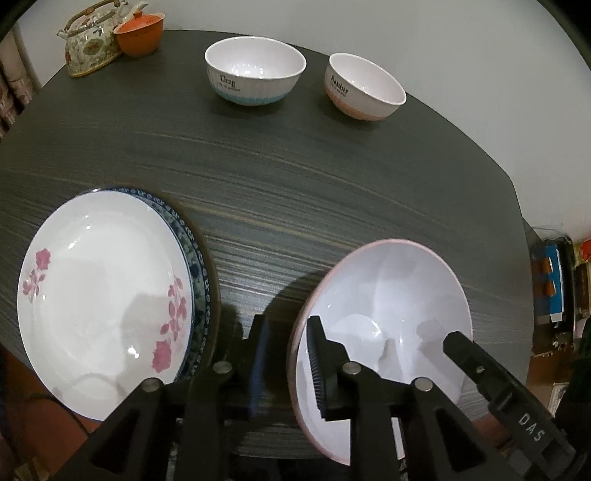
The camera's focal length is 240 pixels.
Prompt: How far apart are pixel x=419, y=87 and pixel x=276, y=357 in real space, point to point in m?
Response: Roughly 0.515 meters

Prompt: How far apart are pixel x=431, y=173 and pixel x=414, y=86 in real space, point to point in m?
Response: Roughly 0.221 meters

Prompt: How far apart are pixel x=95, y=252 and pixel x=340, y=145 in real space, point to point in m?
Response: Roughly 0.273 meters

